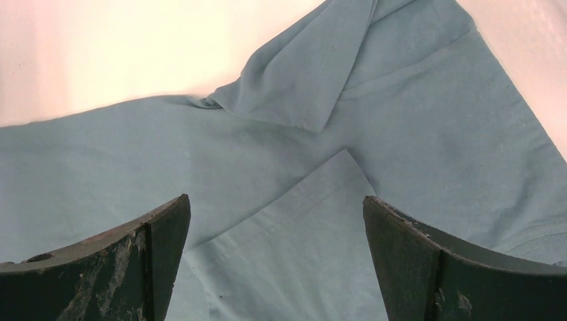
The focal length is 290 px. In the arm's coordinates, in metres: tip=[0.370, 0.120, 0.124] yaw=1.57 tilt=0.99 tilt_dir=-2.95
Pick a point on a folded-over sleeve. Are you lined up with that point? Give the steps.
Folded-over sleeve: at (301, 73)
Going straight down, the gripper lands at: (312, 196)
Gap right in the picture: about -0.009 m
Gap up in the picture: about 0.109 m
Picture right, in the arm's axes = (cos(yaw), sin(yaw)) = (cos(1.57), sin(1.57)) = (0.001, 1.000)
Picture up, in the arm's axes = (-sin(yaw), cos(yaw)) = (-1.000, 0.001)
Move = gap right * picture right + gap up * picture up = -0.009 * (0.001, 1.000) + 0.109 * (-1.000, 0.001) = (-0.109, -0.009) m
Goal = tip + move = (0.370, 0.120) + (-0.109, -0.009) = (0.261, 0.111) m
Length of the move = sqrt((-0.109)^2 + (-0.009)^2) = 0.109 m
Lined up (within 0.02 m)? 0.109 >= 0.02, so no
